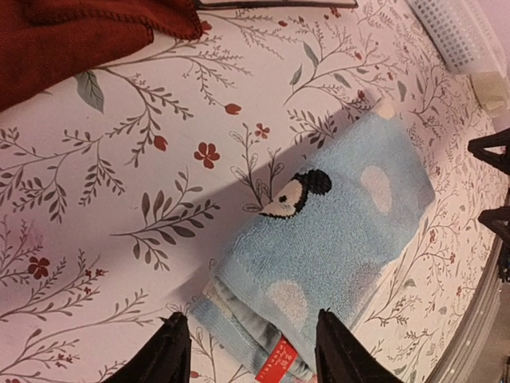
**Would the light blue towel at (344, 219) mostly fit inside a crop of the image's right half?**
Yes

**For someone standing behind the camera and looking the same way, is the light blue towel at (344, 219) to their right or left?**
Right

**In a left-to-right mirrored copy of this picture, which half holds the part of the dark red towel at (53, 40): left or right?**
Right

